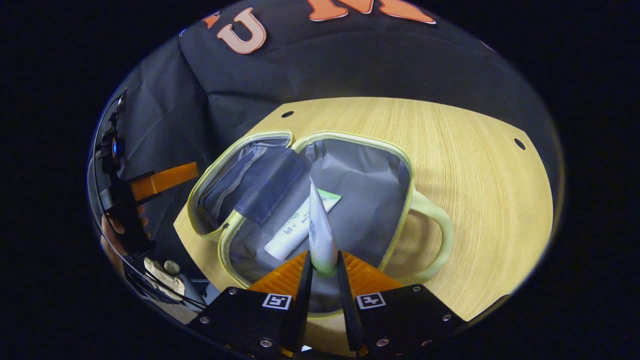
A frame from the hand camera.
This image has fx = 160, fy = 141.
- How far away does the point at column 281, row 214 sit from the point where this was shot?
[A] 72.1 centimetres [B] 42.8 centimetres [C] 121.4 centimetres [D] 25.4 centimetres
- [D]
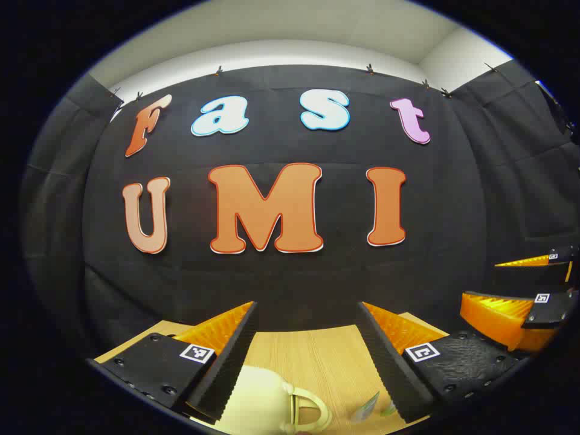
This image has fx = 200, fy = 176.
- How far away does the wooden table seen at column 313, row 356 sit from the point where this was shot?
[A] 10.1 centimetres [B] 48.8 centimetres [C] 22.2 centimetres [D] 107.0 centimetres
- [B]
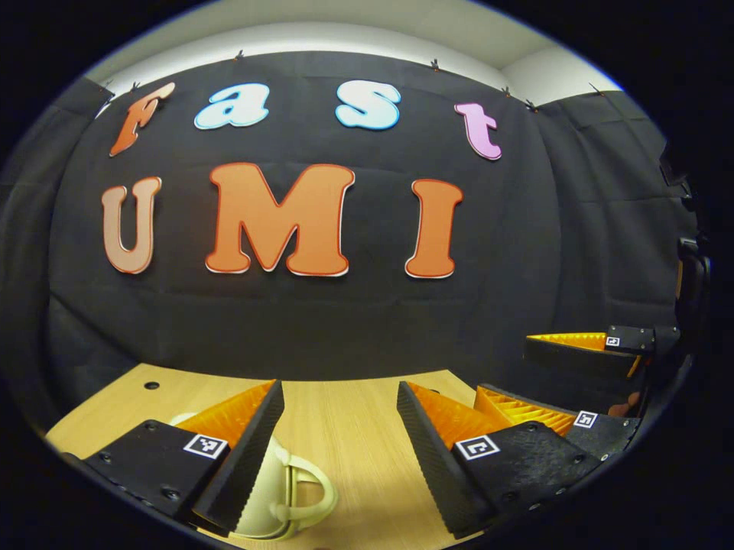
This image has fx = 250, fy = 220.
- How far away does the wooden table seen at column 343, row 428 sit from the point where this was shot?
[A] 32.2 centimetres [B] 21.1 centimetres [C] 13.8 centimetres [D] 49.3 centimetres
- [D]
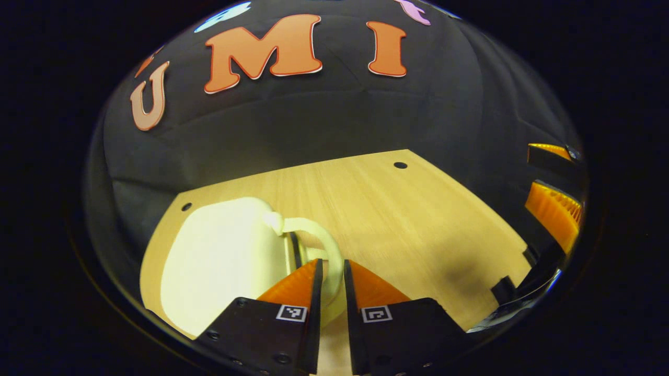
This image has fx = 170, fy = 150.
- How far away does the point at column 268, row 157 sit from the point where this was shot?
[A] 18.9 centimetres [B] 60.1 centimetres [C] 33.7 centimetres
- [B]
